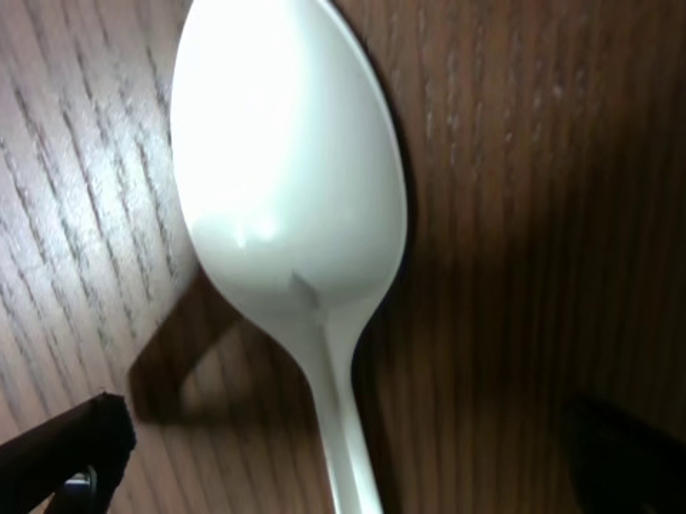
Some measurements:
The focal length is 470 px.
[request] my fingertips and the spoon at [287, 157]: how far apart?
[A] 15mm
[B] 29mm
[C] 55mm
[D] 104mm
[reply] [C]
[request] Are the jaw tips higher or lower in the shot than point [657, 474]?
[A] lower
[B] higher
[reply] [B]
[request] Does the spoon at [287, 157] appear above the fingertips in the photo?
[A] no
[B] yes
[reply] [B]
